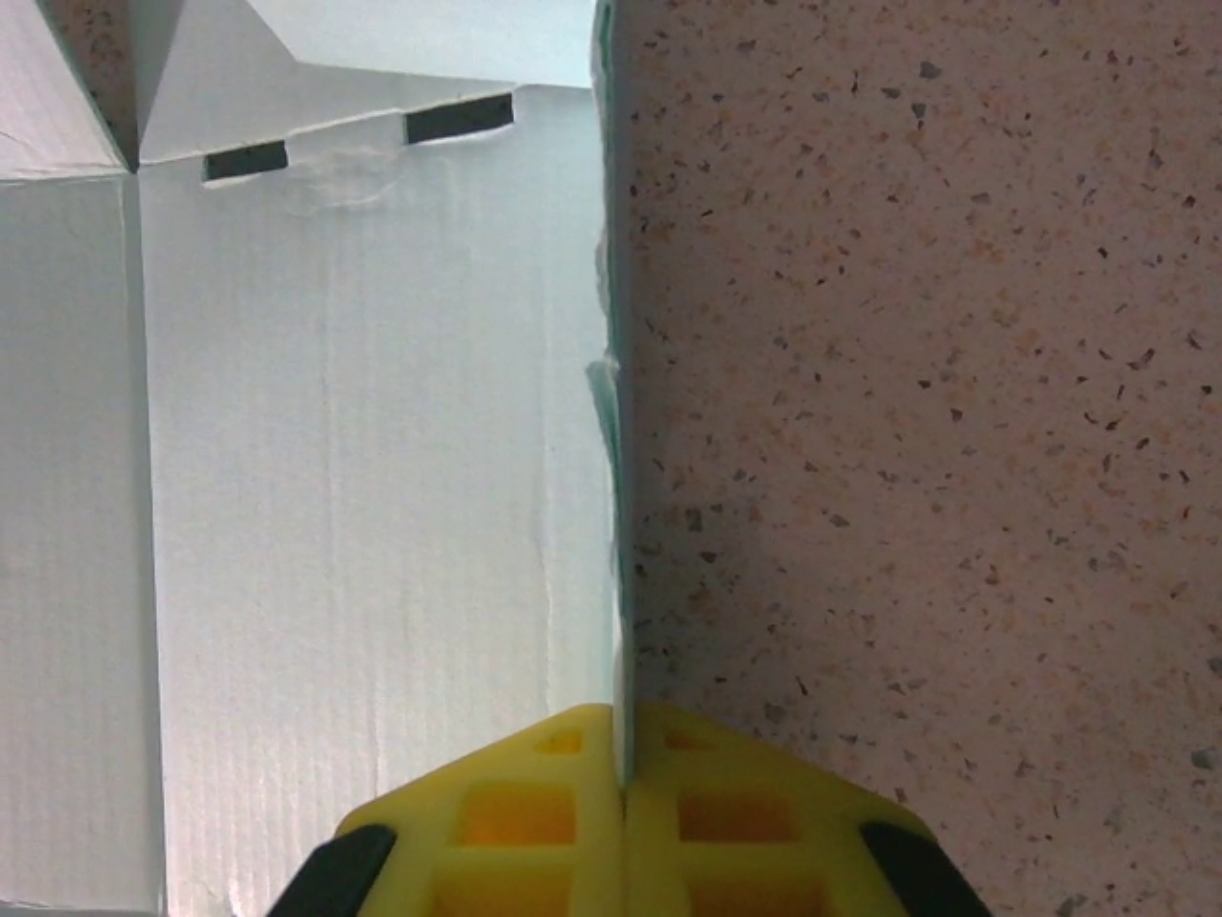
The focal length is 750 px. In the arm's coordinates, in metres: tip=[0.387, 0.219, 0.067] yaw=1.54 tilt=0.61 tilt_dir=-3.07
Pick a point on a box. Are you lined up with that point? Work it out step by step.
Box: pixel (358, 323)
Going straight down, the gripper lands at: (643, 682)
Gap right in the image ≈ -0.055 m
Gap up in the image ≈ 0.070 m
Image right, in the arm's axes = (cos(yaw), sin(yaw)) = (cos(1.54), sin(1.54)) = (0.031, 1.000)
Image up, in the arm's axes = (-sin(yaw), cos(yaw)) = (-1.000, 0.031)
Move = gap right × image right + gap up × image up = -0.055 × (0.031, 1.000) + 0.070 × (-1.000, 0.031) = (-0.072, -0.053) m
Goal = tip + move = (0.387, 0.219) + (-0.072, -0.053) = (0.315, 0.166) m
Length of the move = √((-0.072)² + (-0.053)²) = 0.089 m
Lined up (within 0.02 m)? 0.089 ≥ 0.02, so no
